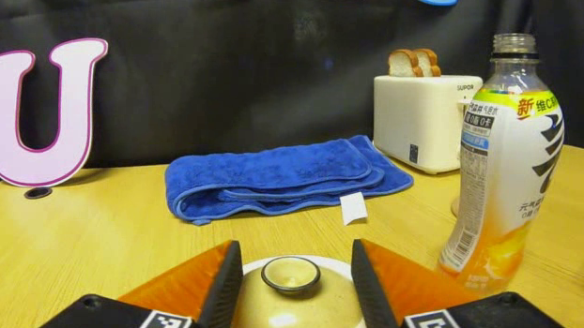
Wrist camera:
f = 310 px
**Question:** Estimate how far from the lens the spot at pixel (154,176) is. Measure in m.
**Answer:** It's about 0.478 m away.

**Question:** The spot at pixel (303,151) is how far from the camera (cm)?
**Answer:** Maybe 50.0 cm.

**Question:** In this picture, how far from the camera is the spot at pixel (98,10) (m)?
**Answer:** Its depth is about 0.375 m.

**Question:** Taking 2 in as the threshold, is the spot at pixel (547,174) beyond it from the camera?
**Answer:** Yes

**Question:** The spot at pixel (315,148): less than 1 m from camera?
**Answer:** Yes

